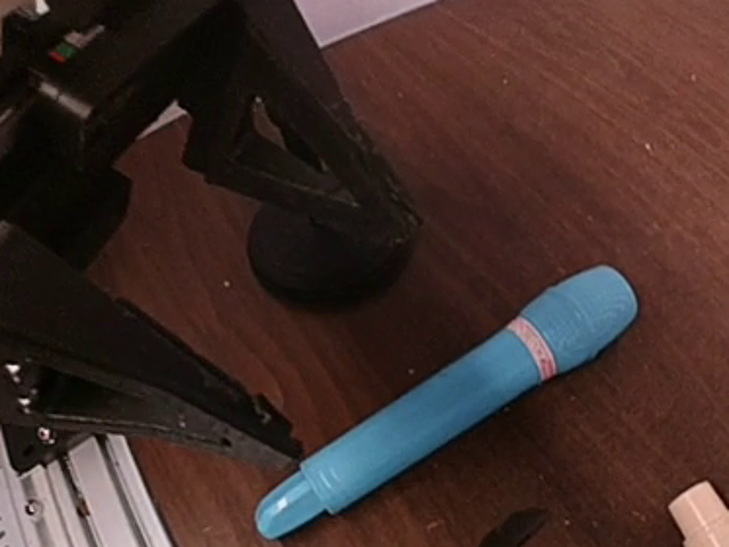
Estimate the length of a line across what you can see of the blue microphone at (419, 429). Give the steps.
True size ≈ 23.2 cm
Opposite edges: (268, 536), (628, 283)
Apparent size = √((628 - 268)² + (536 - 283)²) = 440 px
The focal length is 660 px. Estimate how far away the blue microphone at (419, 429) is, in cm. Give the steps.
Depth = focal length · true size / apparent size = 660 · 23.2 / 440 = 34.8 cm
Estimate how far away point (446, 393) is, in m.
0.337
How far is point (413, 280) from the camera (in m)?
0.411
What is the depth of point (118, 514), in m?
0.343
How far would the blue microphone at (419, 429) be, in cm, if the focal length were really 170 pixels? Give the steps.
Depth = focal length · true size / apparent size = 170 · 23.2 / 440 = 9.0 cm
